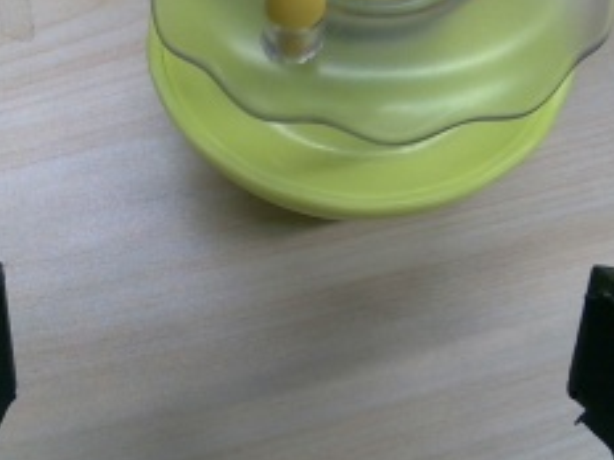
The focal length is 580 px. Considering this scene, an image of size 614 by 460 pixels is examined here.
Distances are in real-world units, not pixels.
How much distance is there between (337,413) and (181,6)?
95mm

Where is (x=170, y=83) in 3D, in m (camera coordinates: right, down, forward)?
(-0.027, -0.029, 0.113)

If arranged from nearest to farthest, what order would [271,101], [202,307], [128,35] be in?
[271,101] < [202,307] < [128,35]

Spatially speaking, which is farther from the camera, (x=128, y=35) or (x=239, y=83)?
(x=128, y=35)

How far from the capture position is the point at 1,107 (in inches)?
5.95

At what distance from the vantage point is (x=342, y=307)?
144 mm

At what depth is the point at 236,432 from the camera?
132mm

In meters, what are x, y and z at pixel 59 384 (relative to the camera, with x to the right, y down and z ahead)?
(-0.059, 0.037, 0.131)

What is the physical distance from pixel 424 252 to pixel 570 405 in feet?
0.162

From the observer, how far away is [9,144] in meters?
0.148

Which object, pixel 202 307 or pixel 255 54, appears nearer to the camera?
pixel 255 54

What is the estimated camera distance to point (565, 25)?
104mm

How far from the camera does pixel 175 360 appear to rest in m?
0.136

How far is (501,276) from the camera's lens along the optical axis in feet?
0.496

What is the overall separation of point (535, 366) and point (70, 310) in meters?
0.115

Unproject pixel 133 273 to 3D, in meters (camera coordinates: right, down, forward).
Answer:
(-0.044, 0.011, 0.141)

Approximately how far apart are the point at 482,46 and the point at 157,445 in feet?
0.350

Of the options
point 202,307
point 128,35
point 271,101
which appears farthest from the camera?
point 128,35

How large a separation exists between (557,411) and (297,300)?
67 millimetres

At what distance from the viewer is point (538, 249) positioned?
0.507 feet

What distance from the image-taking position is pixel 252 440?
0.132 metres

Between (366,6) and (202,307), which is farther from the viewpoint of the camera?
(202,307)
